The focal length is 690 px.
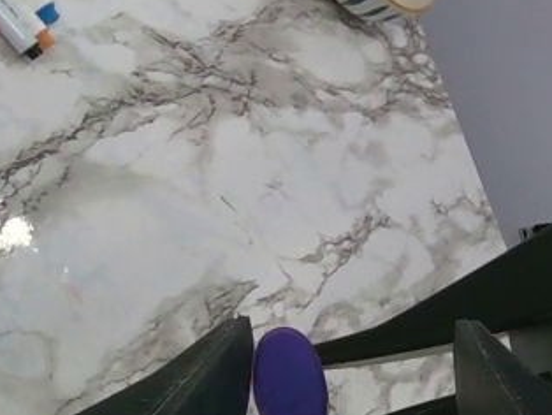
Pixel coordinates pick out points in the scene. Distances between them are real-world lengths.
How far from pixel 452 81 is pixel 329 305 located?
1.037 ft

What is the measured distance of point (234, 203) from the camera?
411 mm

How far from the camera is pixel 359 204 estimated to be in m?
0.487

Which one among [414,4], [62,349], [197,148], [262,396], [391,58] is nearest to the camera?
[262,396]

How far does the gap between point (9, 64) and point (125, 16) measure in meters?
0.077

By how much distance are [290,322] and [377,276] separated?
0.092m

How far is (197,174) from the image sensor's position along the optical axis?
0.399 meters

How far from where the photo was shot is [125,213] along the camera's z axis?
1.189ft

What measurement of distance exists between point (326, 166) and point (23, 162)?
0.669 feet

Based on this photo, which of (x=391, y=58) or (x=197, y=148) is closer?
(x=197, y=148)

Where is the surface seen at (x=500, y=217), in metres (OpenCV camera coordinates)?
(0.222, 0.009, 0.660)

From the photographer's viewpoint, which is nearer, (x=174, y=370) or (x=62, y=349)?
(x=174, y=370)

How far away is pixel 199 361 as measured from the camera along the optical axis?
4.67 inches

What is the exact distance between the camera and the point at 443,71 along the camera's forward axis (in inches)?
25.95

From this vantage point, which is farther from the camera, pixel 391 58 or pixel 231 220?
pixel 391 58

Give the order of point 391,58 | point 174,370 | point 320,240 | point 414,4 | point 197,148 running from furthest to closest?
point 391,58 → point 414,4 → point 320,240 → point 197,148 → point 174,370

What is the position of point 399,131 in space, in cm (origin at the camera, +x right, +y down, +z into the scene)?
(9.9, -6.1, 54.6)

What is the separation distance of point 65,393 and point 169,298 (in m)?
0.071

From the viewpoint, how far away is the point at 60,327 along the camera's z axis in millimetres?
323

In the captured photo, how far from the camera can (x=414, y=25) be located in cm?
60.7

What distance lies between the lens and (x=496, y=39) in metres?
0.619

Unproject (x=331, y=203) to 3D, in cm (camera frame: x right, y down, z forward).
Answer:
(3.8, -0.3, 46.7)

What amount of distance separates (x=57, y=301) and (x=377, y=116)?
29.3 centimetres
